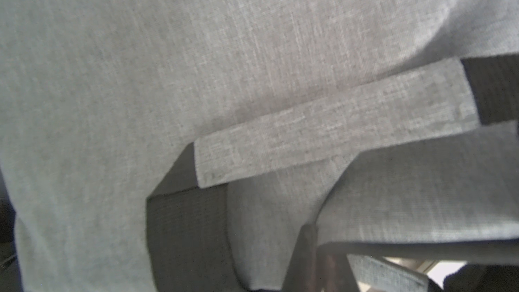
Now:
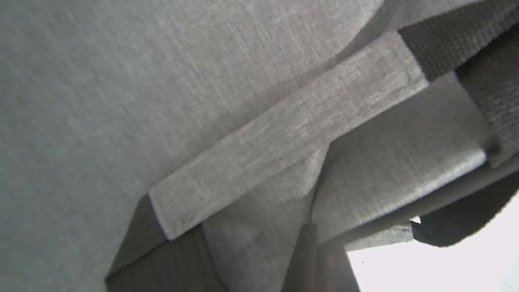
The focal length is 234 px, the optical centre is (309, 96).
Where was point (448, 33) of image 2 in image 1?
moved
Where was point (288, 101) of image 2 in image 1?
moved
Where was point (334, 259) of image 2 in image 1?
on the gripper
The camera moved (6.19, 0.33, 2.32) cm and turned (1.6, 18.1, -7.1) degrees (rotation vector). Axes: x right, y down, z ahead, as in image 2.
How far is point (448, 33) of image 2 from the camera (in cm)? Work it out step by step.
Match in image 1: it moved, so can't triangulate
Estimated depth ≈ 7.2 cm
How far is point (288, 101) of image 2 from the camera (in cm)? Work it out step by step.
Match in image 1: it moved, so can't triangulate
Estimated depth ≈ 8.0 cm
